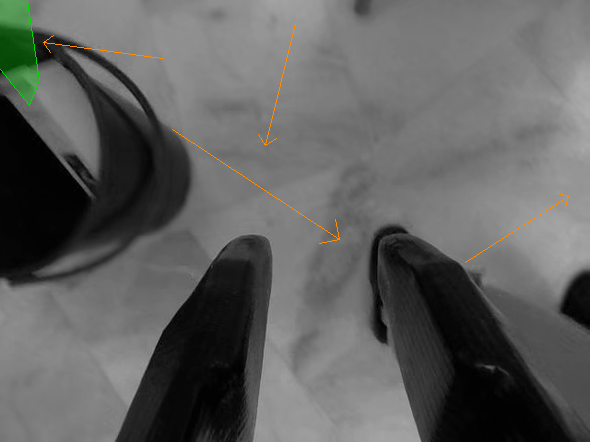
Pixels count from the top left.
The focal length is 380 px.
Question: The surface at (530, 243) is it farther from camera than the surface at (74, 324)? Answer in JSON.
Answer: {"answer": false}

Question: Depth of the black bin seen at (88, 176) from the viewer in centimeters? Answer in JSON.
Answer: {"answer_cm": 59.7}

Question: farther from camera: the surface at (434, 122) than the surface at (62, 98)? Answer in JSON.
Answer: {"answer": true}

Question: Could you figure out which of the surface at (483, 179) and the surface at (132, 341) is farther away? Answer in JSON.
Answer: {"answer": "surface at (132, 341)"}

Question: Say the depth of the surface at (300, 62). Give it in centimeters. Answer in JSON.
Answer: {"answer_cm": 65.1}

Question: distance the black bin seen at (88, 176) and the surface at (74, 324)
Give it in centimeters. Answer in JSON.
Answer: {"answer_cm": 35.8}

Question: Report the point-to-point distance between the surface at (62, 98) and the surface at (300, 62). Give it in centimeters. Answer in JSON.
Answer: {"answer_cm": 36.9}

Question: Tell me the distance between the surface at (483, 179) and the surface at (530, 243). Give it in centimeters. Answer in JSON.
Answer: {"answer_cm": 12.6}

